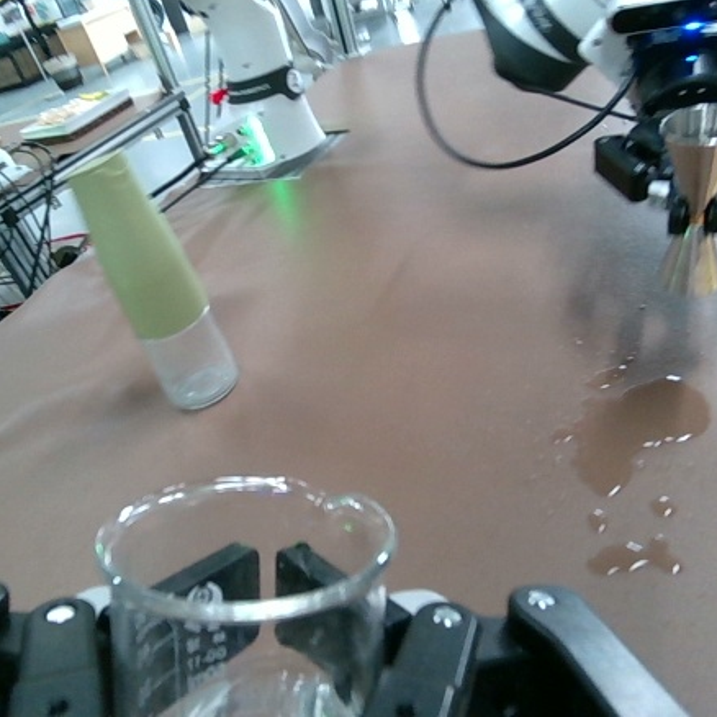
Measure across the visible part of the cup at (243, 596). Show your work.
Real span ≈ 5.3 cm
Edges: (112, 596), (385, 596)
Span in pixels = 385 - 112 = 273 px
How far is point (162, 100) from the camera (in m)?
1.911
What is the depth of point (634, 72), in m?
0.432
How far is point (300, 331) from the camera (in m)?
0.646
